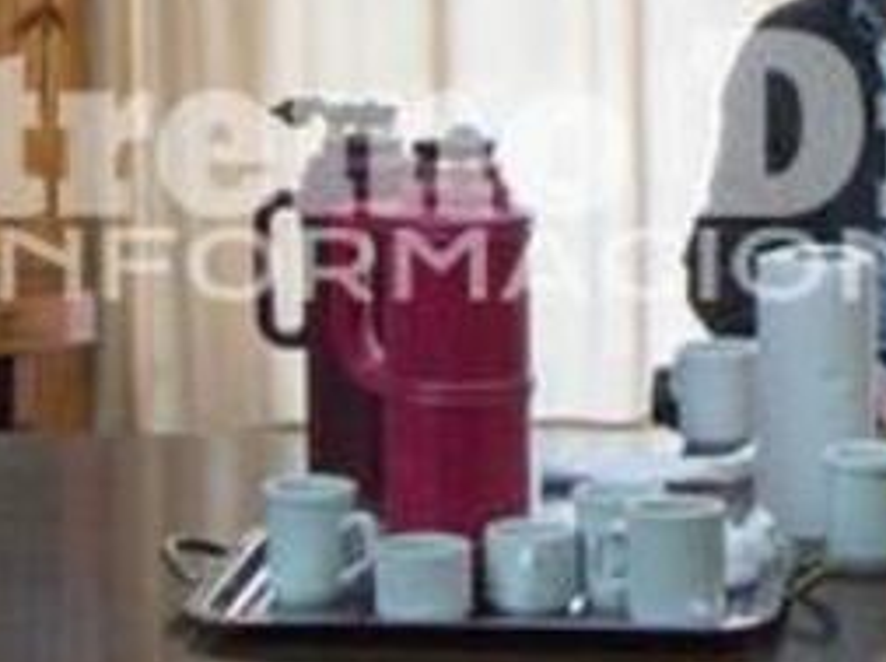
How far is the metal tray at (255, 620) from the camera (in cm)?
231.8
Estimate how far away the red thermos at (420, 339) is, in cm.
243.2
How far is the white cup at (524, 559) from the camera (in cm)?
233.4
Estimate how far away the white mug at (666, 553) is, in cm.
229.9
